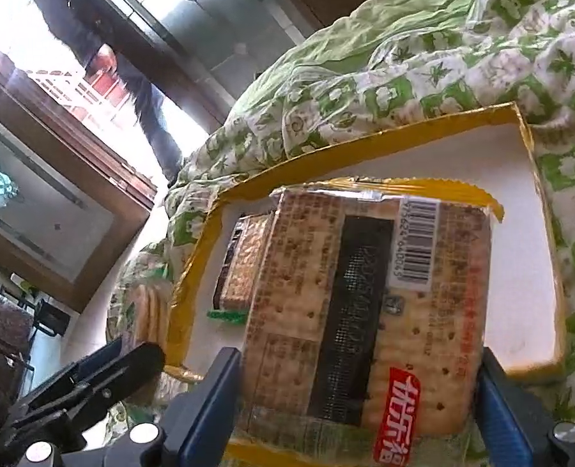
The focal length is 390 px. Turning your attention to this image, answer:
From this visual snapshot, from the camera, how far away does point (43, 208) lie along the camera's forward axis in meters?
1.859

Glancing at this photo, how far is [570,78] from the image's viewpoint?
197 millimetres

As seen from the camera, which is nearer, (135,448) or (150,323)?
(135,448)

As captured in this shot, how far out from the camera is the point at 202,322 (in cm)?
34.1

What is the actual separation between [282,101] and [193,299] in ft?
0.734

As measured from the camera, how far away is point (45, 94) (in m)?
1.757

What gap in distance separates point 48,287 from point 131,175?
2.757 feet

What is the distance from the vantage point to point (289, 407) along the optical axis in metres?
0.101

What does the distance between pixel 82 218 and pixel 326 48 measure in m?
1.890

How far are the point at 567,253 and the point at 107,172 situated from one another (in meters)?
2.132

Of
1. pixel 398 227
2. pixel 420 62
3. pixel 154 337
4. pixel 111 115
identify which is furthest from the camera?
pixel 111 115

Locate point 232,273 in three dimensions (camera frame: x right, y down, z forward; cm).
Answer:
(-4.9, 3.4, 33.9)

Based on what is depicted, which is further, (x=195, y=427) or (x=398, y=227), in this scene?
(x=398, y=227)

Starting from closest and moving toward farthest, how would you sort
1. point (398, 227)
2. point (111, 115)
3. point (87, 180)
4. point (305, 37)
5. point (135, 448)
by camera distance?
point (135, 448)
point (398, 227)
point (305, 37)
point (87, 180)
point (111, 115)

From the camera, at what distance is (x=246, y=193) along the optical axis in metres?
0.386

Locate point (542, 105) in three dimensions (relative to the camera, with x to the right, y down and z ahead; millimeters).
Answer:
(174, -93, 222)

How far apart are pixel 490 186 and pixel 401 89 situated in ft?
0.406

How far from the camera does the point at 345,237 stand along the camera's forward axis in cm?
11.1

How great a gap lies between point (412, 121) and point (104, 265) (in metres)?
2.182

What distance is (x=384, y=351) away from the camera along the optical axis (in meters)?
0.098

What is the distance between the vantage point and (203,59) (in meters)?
1.249

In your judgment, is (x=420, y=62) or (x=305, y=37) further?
(x=305, y=37)

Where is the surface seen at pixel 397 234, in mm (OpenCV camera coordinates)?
(31, 0, 107)
